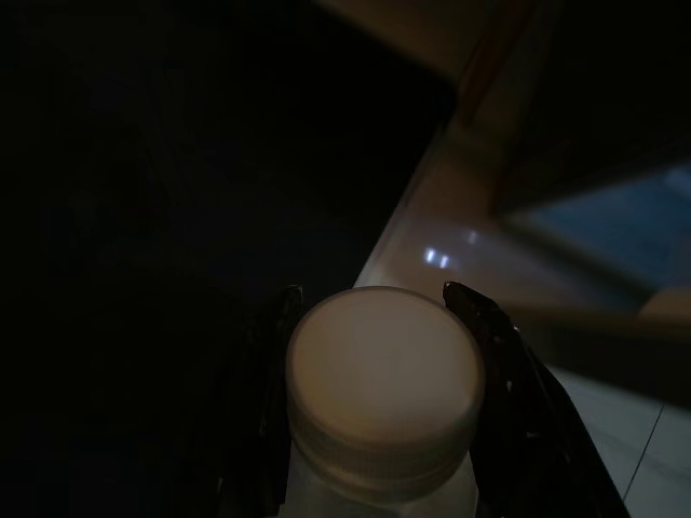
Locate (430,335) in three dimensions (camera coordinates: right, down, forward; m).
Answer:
(0.014, 0.014, 0.077)

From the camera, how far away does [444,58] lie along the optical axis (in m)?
0.72

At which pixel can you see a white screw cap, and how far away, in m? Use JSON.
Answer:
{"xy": [384, 373], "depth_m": 0.071}

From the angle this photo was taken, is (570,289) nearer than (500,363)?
No

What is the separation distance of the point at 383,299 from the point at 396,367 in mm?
15

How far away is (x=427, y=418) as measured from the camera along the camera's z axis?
2.61 inches

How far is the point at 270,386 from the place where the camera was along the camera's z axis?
6.9 cm

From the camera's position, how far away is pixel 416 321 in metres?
0.08

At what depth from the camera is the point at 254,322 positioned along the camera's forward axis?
8.1cm

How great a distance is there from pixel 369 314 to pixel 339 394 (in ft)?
0.06

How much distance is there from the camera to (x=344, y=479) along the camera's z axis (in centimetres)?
6.8

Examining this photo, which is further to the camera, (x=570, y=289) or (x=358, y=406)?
(x=570, y=289)

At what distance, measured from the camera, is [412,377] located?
0.232 ft

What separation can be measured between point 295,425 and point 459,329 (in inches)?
1.30

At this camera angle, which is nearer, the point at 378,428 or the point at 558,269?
the point at 378,428

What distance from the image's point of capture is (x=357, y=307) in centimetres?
8.2

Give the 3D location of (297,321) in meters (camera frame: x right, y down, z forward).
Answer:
(-0.010, 0.012, 0.084)
